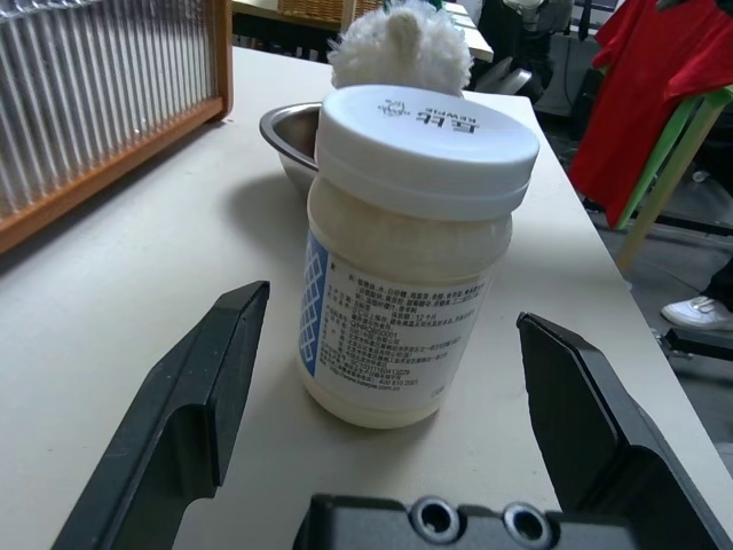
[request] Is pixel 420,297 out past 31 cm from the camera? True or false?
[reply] false
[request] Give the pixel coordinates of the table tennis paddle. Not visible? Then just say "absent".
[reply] absent
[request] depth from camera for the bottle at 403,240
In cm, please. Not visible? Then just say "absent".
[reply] 11.6 cm
